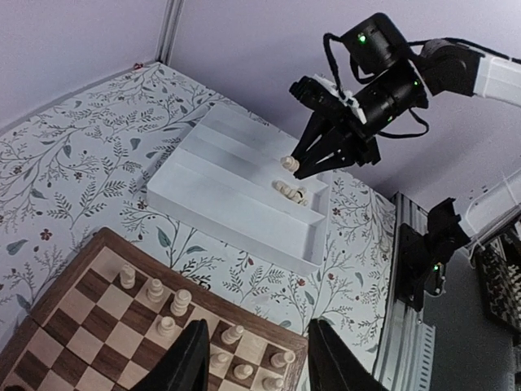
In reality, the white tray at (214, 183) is 26.9 cm wide.
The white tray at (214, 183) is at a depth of 44.0 cm.
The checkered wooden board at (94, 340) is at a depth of 21.5 cm.
